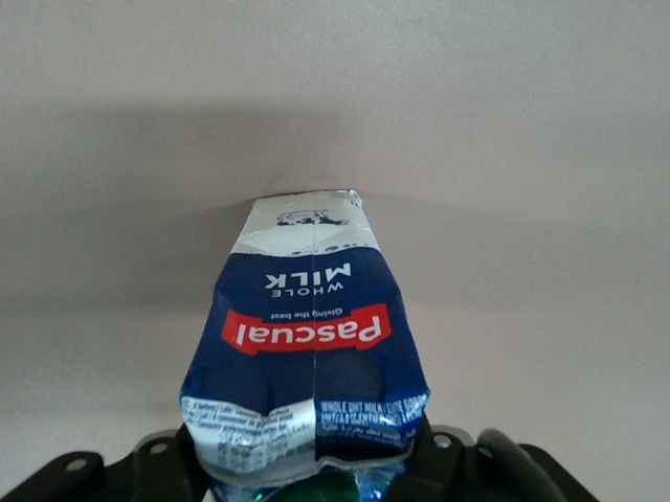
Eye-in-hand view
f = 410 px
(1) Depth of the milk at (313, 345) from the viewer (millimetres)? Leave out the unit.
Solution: 120
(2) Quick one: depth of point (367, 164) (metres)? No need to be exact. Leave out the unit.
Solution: 0.28
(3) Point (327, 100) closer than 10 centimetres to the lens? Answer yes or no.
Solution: No
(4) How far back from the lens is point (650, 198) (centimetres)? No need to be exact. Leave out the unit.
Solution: 30
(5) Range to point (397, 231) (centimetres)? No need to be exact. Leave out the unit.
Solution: 30
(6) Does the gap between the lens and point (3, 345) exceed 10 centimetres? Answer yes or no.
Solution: Yes
